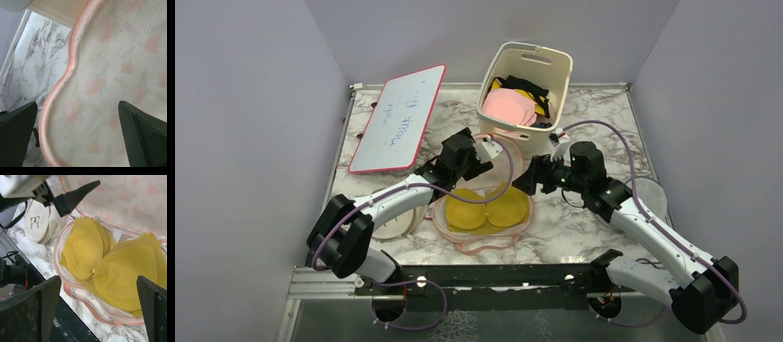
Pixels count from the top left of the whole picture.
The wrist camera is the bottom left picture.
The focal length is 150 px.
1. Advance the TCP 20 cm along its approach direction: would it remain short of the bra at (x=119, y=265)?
no
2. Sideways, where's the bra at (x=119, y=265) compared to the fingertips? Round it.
4 cm right
